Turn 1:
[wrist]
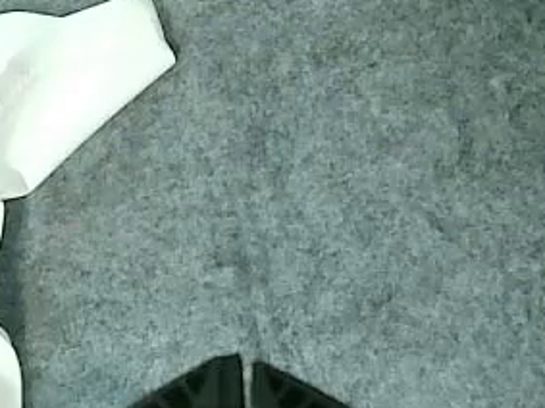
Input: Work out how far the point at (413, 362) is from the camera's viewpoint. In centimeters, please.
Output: Roughly 26.9cm
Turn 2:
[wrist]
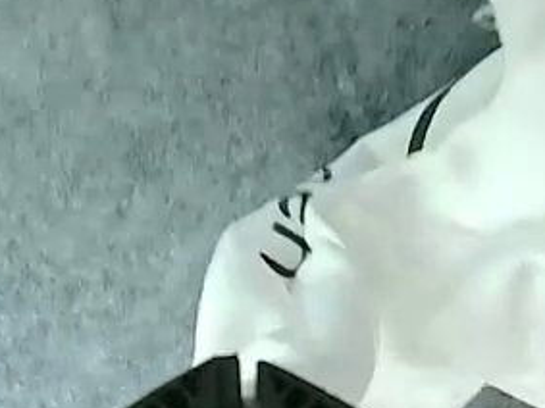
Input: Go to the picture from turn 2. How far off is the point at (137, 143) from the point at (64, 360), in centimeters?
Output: Roughly 7.9cm
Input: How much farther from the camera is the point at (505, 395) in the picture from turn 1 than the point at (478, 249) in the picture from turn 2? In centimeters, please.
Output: 7.1cm
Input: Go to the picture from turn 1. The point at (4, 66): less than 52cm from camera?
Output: Yes
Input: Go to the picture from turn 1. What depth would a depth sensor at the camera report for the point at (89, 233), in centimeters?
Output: Roughly 29.4cm
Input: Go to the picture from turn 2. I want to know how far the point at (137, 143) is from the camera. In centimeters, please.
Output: Roughly 27.3cm
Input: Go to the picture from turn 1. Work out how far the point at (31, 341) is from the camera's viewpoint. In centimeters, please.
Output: Roughly 29.9cm
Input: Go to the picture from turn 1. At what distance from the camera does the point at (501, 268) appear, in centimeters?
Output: Roughly 26.3cm
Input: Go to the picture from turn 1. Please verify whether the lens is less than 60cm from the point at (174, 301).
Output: Yes
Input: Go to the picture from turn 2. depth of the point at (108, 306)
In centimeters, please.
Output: Roughly 28.3cm
